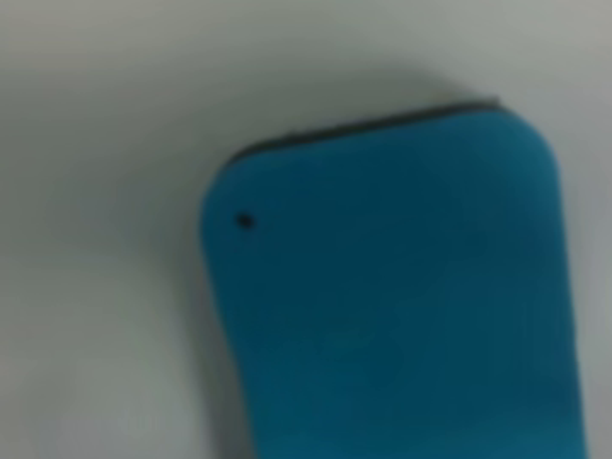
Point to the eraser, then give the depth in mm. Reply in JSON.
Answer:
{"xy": [413, 401], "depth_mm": 156}

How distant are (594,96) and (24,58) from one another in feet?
0.271

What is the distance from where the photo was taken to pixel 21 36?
149mm

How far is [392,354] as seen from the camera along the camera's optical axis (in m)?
0.154

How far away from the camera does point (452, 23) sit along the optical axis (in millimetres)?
152

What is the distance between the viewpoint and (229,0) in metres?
0.150

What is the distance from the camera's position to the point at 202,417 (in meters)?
0.160

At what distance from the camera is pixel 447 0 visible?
15.1 cm

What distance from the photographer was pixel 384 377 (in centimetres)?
15.5

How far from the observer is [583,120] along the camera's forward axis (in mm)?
154

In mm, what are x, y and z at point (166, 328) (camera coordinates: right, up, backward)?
(-22, -15, -161)

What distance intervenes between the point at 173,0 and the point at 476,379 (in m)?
0.071

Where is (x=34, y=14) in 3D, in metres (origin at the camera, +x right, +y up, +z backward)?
(-0.038, 0.030, -0.149)
